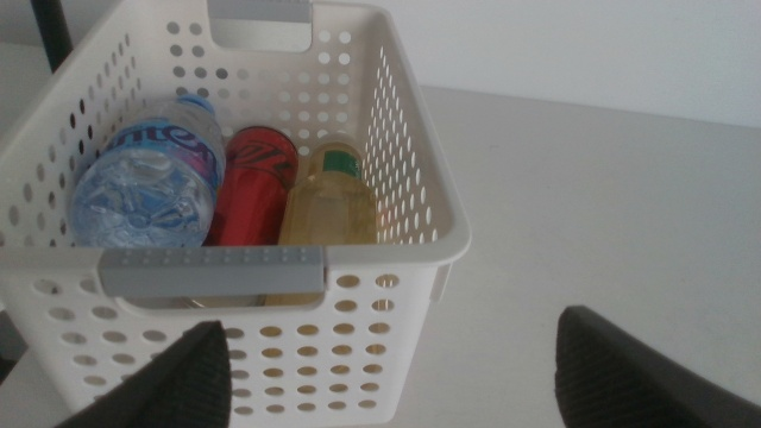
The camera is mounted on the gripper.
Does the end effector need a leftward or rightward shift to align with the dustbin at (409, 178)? right
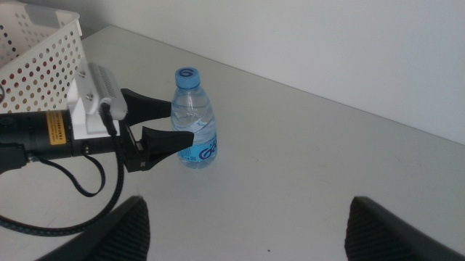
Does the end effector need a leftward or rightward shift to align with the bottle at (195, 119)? left
